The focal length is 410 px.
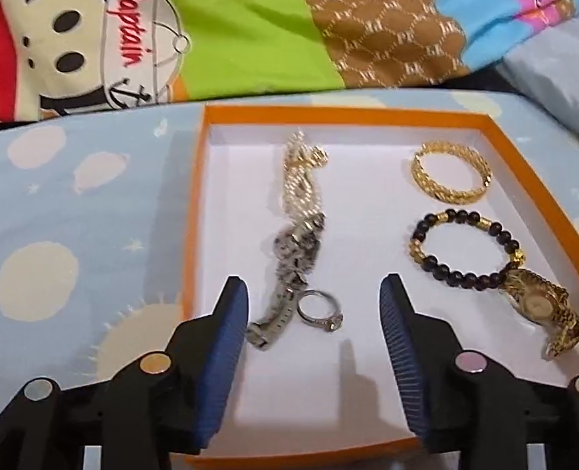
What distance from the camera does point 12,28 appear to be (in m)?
0.25

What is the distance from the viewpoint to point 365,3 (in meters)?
0.36

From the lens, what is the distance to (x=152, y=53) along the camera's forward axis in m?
0.32

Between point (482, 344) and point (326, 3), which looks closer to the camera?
point (482, 344)

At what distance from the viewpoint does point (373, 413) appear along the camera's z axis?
0.16 m

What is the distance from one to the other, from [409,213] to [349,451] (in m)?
0.15

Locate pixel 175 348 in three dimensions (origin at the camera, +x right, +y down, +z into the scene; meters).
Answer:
(-0.026, 0.026, 0.088)

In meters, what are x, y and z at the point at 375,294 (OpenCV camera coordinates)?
(0.042, 0.030, 0.197)

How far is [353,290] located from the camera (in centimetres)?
19.8

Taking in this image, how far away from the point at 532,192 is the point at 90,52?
1.161ft

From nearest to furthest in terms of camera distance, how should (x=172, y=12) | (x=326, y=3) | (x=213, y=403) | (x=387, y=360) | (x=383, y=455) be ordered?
(x=213, y=403)
(x=383, y=455)
(x=387, y=360)
(x=172, y=12)
(x=326, y=3)

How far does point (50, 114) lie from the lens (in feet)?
0.98

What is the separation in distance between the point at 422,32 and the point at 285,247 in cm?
27.5

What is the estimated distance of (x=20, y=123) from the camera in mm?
295

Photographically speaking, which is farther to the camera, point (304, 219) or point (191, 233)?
point (304, 219)

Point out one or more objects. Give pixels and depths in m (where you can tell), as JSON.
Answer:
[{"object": "orange-rimmed box", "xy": [550, 215], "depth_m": 0.210}, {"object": "silver ring", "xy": [320, 310]}, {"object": "dark bead bracelet", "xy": [465, 242]}, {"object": "gold watch", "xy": [545, 308], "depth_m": 0.182}, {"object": "gold bangle", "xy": [452, 172]}]

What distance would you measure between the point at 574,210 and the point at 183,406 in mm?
291

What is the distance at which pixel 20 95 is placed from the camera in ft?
0.94
